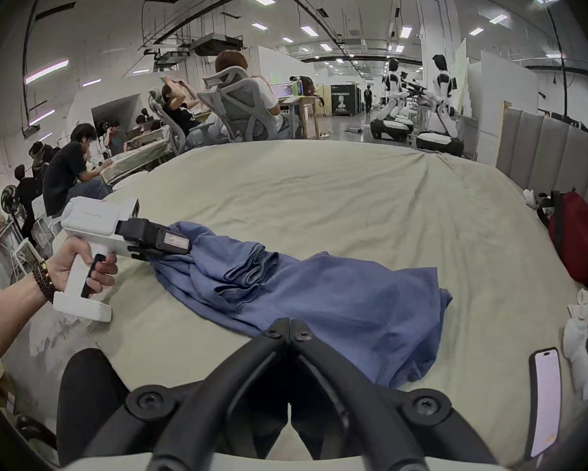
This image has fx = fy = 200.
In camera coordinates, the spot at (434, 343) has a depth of 5.7 in.
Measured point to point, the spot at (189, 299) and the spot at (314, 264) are 6.8 in apart.
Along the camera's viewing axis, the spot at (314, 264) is 9.1 in out.
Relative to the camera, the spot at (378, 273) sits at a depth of 8.2 in.
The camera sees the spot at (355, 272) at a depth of 8.5 in.
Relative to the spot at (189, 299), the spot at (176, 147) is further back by 59.3 in.
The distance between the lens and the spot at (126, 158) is 55.0 in.
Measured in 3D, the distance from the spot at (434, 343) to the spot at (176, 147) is 92.7 in.
